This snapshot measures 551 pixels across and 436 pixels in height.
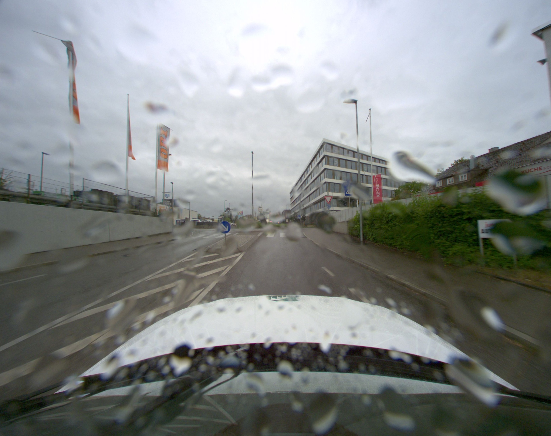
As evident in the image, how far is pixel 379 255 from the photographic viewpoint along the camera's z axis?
7.58 metres

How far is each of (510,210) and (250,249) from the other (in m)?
8.71

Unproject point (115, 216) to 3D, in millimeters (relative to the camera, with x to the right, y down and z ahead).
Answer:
(-10186, -7, 12813)

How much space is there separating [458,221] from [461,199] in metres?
0.64

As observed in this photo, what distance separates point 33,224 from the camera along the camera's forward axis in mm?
8332

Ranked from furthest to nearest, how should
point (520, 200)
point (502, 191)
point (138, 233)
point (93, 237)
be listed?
point (138, 233) > point (93, 237) > point (502, 191) > point (520, 200)

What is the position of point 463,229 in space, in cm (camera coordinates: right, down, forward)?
(503, 33, 563)

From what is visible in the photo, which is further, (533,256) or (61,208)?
(61,208)

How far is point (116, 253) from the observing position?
8711mm

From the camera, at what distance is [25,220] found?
8.07m

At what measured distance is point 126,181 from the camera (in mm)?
14652

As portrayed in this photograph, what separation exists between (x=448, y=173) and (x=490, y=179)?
1348cm

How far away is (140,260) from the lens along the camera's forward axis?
727cm

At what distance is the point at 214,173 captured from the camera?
9.49 metres

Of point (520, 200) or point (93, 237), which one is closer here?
point (520, 200)

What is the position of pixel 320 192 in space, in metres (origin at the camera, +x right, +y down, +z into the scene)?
(2.43, -1.42, 12.04)

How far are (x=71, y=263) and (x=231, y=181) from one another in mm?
6197

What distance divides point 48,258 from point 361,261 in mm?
10734

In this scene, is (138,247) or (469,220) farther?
(138,247)

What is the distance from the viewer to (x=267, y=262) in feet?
23.6

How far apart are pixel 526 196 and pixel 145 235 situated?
1991 cm

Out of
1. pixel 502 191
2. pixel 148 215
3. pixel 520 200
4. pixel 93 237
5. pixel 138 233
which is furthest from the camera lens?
pixel 148 215

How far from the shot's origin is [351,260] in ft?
23.8
